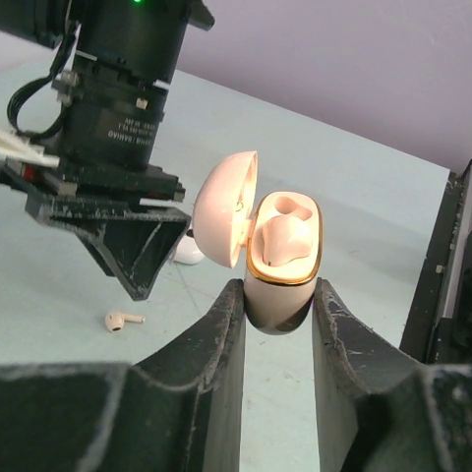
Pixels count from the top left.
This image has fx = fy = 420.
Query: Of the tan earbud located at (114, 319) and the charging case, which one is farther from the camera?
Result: The tan earbud
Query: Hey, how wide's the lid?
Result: 0.7in
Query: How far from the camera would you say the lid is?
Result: 4.7in
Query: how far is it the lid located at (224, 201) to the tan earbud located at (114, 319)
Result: 11.5in
